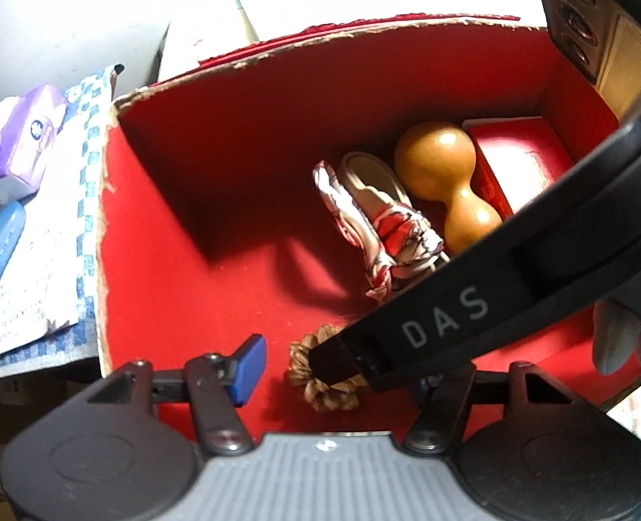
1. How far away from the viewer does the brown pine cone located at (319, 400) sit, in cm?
17.9 centimeters
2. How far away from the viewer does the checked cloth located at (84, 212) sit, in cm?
29.9 centimeters
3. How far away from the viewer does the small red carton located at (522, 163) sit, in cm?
20.0 centimeters
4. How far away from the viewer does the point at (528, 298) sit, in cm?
4.7 centimeters
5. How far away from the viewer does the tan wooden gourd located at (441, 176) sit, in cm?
20.3 centimeters
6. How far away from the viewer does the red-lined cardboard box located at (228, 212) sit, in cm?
25.4 centimeters
